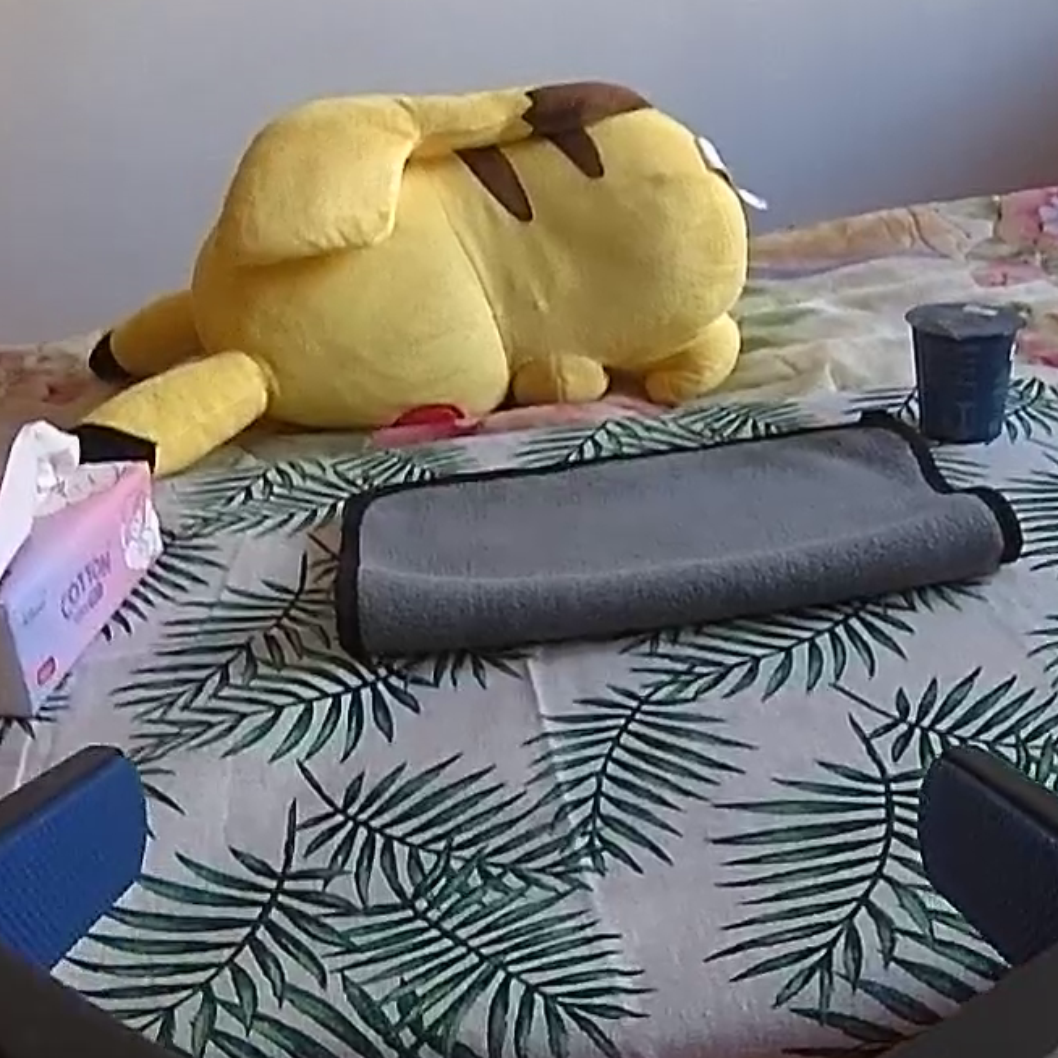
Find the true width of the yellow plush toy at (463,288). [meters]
About 0.204 m across.
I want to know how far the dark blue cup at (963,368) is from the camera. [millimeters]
603 mm from the camera.
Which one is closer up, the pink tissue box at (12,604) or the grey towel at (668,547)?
It's the pink tissue box.
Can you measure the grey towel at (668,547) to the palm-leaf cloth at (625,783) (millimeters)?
Somewhere around 145 mm.
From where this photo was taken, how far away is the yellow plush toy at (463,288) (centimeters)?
75.1 cm or so.
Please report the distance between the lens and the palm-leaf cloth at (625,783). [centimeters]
37.8 cm or so.
